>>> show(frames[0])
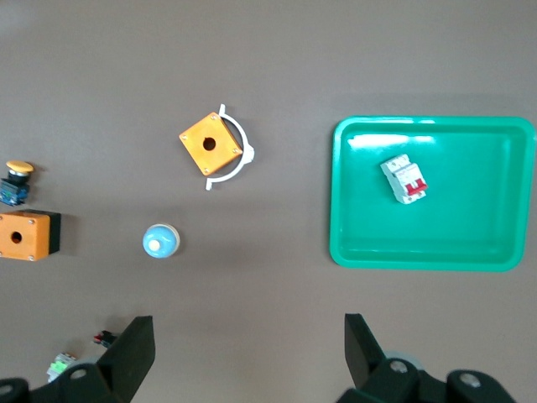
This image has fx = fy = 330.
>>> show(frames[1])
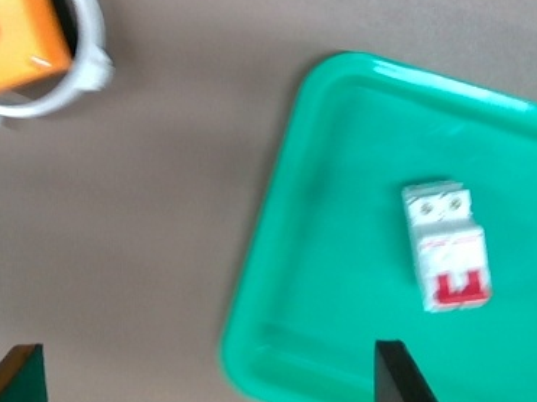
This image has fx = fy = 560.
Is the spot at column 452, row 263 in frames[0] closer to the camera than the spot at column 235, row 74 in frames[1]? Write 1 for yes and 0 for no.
0
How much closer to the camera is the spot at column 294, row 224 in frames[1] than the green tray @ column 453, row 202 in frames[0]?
16.1 centimeters
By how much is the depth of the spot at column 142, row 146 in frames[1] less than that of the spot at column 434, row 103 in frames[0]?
14.8 centimeters
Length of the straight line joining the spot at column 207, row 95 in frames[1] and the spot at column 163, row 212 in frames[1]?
Roughly 9.6 centimeters
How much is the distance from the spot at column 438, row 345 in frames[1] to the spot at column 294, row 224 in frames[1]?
Roughly 13.9 centimeters
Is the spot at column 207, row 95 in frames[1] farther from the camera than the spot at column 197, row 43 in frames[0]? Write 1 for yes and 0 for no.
0
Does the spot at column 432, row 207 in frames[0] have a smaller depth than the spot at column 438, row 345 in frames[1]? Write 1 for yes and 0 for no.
0
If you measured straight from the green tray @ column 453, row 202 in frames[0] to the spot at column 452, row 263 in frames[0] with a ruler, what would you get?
Roughly 11.0 centimeters
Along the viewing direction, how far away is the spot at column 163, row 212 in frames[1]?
Roughly 42.4 centimeters
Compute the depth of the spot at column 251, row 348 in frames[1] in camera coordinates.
Roughly 43.2 centimeters
